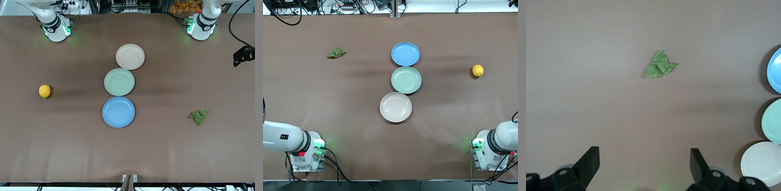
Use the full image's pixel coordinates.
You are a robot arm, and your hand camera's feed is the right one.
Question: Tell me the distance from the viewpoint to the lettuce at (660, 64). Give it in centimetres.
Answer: 57.0

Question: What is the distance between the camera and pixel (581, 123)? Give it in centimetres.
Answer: 64.4

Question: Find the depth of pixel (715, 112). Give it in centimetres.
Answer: 62.0

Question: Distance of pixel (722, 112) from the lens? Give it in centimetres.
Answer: 61.9

